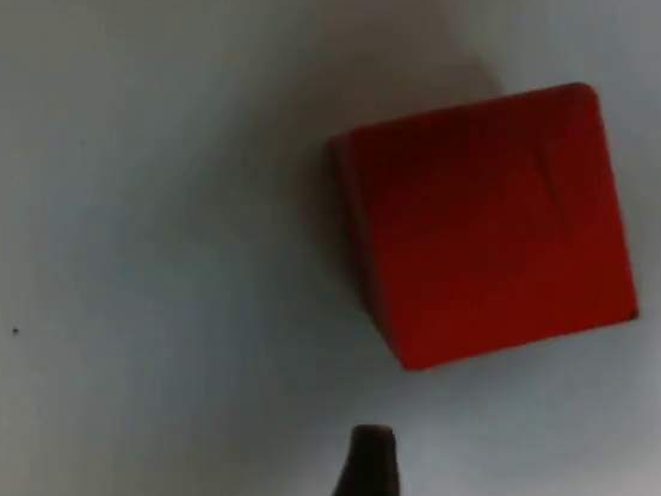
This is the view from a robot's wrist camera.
- Please identify which of the spot at pixel 468,299 and the spot at pixel 453,451 is nearest the camera.
- The spot at pixel 468,299
- Point to a cube.
- 485,219
- Looking at this photo, what's the depth of the spot at pixel 461,126?
- 14.0 cm
